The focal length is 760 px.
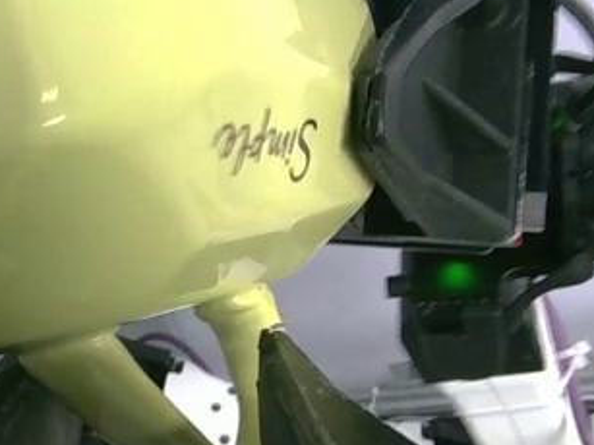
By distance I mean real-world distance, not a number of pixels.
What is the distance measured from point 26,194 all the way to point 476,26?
0.497 feet

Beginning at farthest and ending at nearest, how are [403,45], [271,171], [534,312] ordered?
1. [534,312]
2. [403,45]
3. [271,171]

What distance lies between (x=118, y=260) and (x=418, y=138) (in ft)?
0.287

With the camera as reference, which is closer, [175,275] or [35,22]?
[35,22]

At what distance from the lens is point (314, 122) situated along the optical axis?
0.129m

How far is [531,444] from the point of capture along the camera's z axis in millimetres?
416

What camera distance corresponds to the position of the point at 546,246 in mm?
311

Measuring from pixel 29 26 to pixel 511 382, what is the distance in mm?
334

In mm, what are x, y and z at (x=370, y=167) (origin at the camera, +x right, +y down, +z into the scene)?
(14, -11, 150)

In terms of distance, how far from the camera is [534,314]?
33.1cm

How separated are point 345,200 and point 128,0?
71 millimetres

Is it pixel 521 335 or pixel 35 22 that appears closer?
pixel 35 22

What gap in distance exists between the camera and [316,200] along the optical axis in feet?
0.449

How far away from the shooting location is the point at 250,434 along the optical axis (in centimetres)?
13.9

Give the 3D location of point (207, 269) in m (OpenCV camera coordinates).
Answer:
(-0.014, 0.007, 0.114)

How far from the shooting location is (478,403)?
393 mm

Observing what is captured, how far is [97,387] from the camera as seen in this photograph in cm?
10.9

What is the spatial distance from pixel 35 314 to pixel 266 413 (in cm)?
4.4

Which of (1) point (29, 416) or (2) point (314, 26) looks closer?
(1) point (29, 416)

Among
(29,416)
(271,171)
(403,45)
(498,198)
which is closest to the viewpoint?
(29,416)

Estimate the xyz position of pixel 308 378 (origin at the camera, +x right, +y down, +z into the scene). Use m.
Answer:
(0.002, 0.023, 0.114)

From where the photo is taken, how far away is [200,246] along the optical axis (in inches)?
4.21
